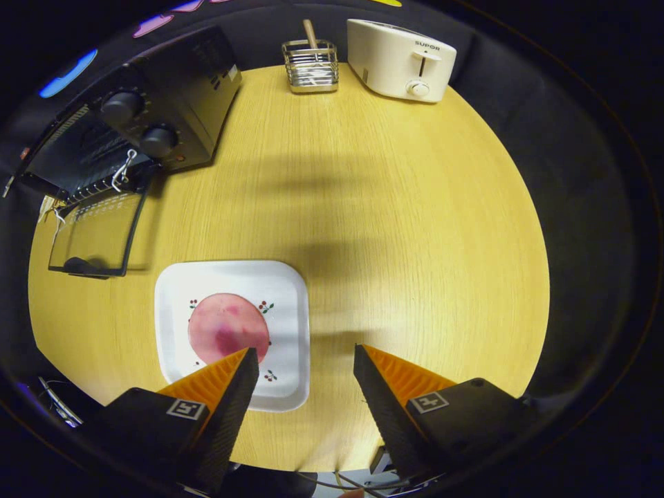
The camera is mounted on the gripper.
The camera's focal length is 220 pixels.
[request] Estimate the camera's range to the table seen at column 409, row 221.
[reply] 19.5 cm.
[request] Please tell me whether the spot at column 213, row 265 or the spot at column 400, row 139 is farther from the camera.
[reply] The spot at column 400, row 139.
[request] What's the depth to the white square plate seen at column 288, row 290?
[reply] 18.4 cm.
